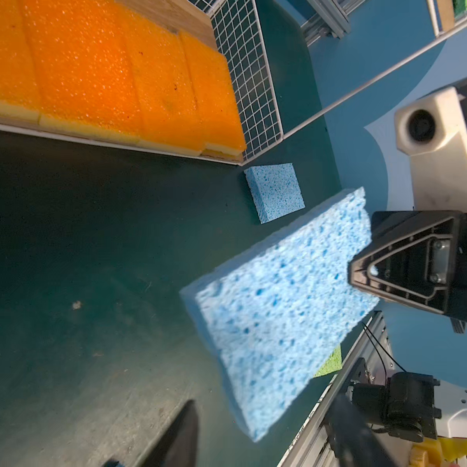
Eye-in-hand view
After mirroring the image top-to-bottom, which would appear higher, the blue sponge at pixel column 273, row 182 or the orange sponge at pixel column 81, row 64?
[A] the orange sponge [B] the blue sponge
[B]
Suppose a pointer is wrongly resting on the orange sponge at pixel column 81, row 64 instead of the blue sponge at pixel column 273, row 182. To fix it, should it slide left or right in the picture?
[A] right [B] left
[A]
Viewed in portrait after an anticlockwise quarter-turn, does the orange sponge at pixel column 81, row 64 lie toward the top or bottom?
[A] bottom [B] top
[A]
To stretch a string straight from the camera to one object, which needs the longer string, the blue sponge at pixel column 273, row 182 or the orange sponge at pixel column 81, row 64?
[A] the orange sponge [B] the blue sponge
[B]
